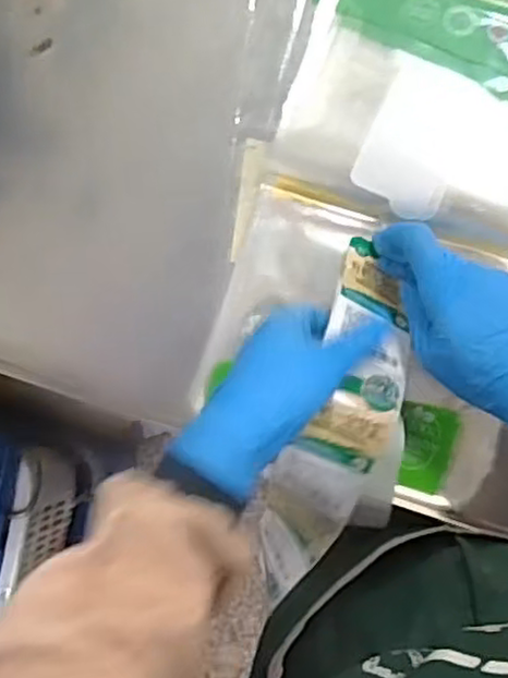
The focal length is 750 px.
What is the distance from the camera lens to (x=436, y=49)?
0.53m

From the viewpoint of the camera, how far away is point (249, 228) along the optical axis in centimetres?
55.9

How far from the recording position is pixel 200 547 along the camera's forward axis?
0.38 meters

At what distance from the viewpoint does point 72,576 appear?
1.198 ft

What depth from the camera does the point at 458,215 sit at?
0.52 metres

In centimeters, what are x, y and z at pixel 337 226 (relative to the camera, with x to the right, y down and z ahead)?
(6.2, -8.3, 54.9)

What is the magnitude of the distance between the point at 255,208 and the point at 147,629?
0.31 m

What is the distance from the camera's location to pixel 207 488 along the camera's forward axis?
0.40 meters

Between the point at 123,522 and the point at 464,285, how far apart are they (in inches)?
9.75

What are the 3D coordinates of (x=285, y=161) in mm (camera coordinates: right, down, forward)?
(23, -129, 548)

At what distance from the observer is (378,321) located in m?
0.50

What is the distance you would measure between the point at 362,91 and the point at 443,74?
58 mm

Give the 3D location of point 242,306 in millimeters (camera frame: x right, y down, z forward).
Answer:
(-8, -24, 557)

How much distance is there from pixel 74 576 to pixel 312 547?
0.807 ft

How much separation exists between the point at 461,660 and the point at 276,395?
0.580 ft

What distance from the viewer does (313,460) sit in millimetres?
505

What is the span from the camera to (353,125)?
0.54 meters
